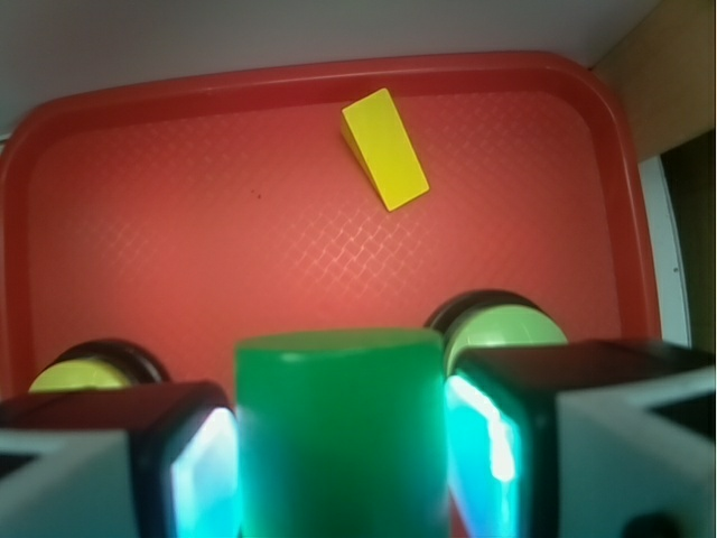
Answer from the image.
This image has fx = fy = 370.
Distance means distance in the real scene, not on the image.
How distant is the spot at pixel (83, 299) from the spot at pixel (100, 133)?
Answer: Around 4.2 in
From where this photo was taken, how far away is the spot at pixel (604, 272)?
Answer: Around 9.0 in
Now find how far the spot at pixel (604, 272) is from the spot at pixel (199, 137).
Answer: Around 10.7 in
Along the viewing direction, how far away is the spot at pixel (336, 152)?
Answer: Around 9.0 in
